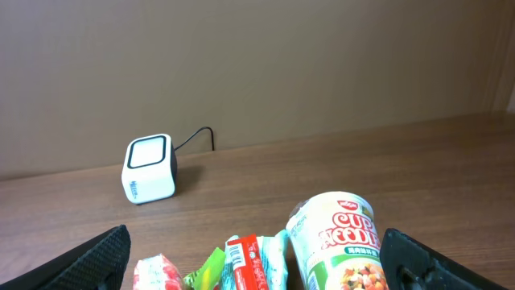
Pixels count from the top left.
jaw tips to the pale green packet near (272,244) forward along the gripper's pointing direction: 14.8 centimetres
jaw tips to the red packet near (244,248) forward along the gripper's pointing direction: 14.1 centimetres
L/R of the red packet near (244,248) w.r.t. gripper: left
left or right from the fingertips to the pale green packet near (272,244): right
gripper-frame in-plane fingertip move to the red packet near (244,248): left: 1.3 centimetres / down: 15.2 centimetres
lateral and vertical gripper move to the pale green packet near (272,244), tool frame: right: 1.9 centimetres / down: 15.3 centimetres
